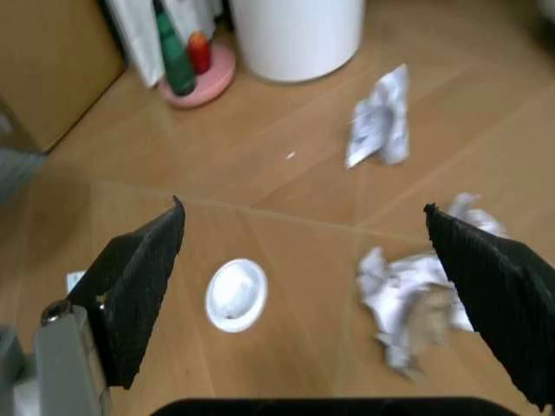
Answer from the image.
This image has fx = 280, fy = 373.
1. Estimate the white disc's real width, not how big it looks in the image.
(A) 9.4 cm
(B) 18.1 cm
(A) 9.4 cm
